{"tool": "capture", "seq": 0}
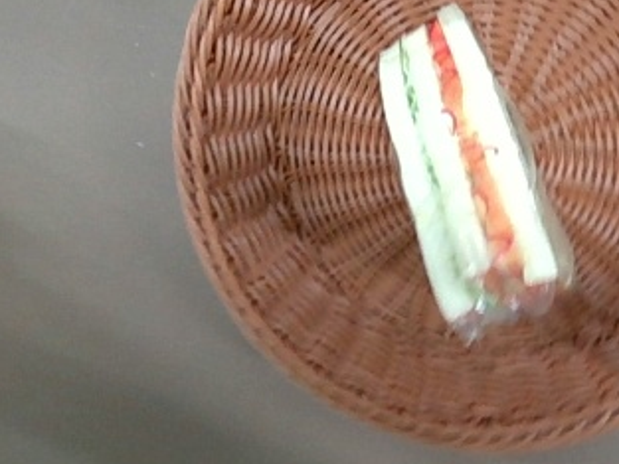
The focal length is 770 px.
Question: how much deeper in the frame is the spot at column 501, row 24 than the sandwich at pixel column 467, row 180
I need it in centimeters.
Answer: 6.6

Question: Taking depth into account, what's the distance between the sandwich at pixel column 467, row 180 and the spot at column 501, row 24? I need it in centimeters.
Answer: 10.7

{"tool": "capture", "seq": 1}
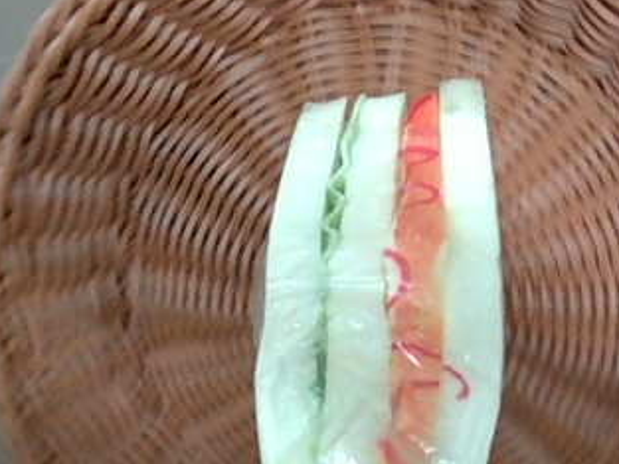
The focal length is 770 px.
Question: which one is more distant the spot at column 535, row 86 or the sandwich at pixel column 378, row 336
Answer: spot at column 535, row 86

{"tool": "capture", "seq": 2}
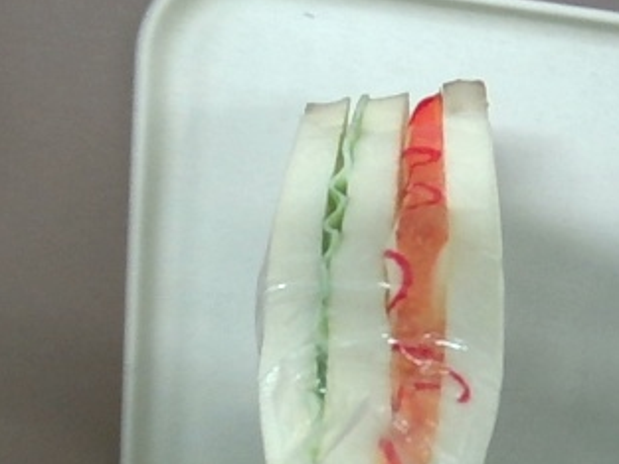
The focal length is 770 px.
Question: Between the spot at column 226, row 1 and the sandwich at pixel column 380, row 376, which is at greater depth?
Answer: spot at column 226, row 1

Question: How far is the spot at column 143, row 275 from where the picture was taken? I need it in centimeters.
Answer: 29.4

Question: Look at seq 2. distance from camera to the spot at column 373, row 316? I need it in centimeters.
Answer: 14.1

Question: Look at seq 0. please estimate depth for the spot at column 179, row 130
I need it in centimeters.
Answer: 37.7

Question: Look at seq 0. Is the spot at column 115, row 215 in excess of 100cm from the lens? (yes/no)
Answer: no

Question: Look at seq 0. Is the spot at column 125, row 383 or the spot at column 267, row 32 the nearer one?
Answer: spot at column 267, row 32

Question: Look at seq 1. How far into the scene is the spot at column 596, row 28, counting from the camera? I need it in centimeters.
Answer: 24.5

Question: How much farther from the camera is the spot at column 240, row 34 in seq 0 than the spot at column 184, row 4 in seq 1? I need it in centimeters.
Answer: 10.0

